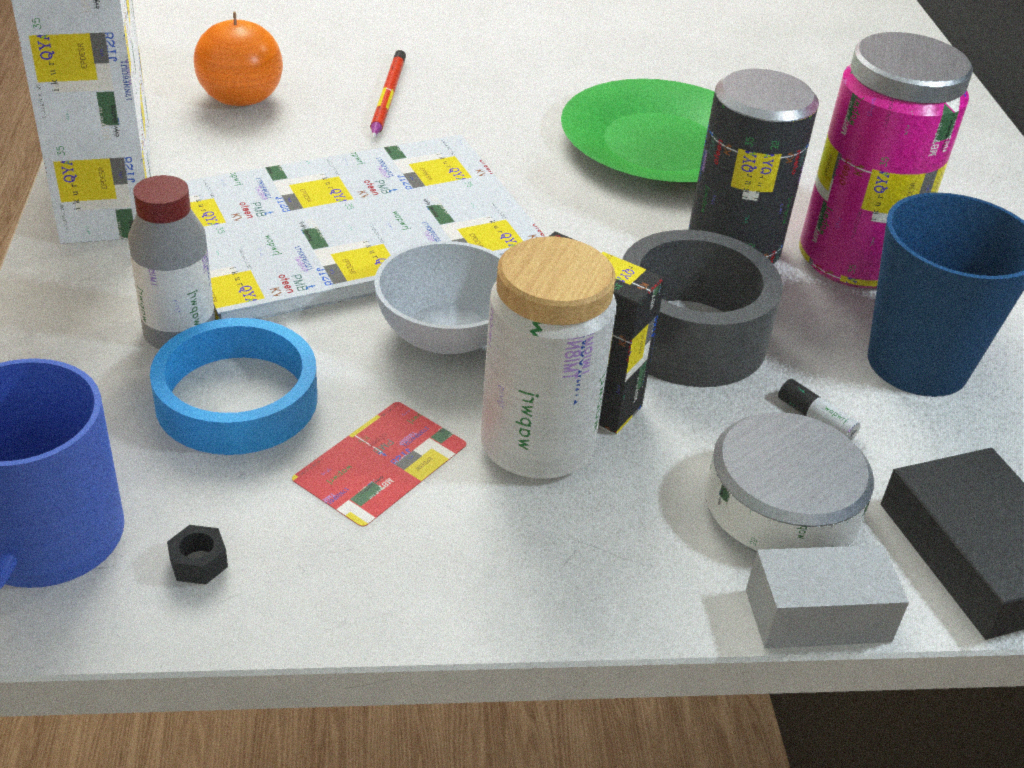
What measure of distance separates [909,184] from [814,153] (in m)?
0.20

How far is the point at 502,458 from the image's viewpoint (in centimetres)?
67.4

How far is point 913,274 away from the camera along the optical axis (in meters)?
0.71

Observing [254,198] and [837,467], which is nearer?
[837,467]

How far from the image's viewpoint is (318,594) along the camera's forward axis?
61.1cm

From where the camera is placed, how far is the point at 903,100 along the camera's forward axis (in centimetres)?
75.2

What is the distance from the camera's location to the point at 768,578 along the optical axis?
1.963 ft

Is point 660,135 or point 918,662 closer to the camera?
point 918,662

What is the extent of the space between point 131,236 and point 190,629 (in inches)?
9.42

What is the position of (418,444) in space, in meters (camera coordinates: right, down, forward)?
(-0.052, 0.034, 0.696)

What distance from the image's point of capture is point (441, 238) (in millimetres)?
834

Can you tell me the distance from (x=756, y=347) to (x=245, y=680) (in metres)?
0.36

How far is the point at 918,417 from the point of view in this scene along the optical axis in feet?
2.44

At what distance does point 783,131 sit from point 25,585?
0.51 metres

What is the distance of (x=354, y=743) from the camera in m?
1.59

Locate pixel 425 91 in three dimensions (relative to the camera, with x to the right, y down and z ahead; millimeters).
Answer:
(-71, -239, 1014)

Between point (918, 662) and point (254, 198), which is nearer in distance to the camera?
point (918, 662)
